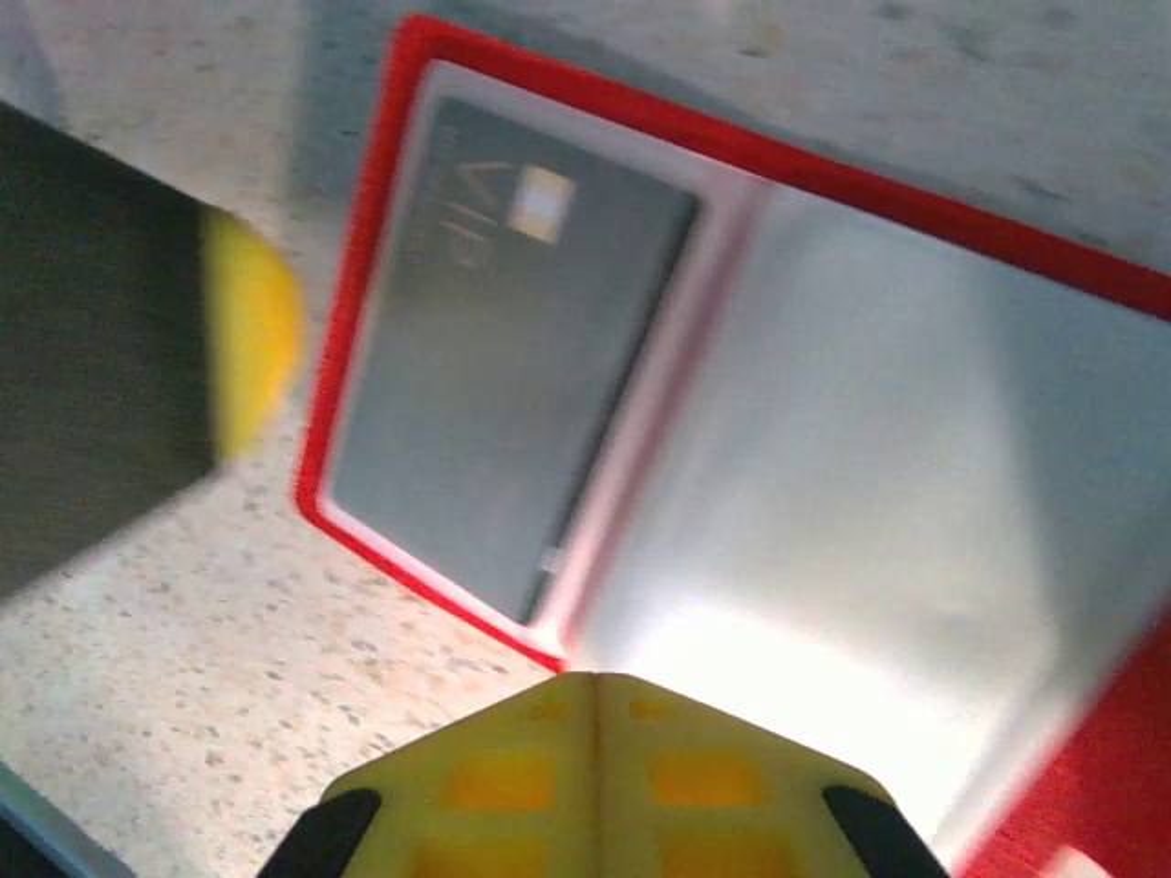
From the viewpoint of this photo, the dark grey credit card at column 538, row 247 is 12.4 cm away.
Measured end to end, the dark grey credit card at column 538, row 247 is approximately 8.5 cm.
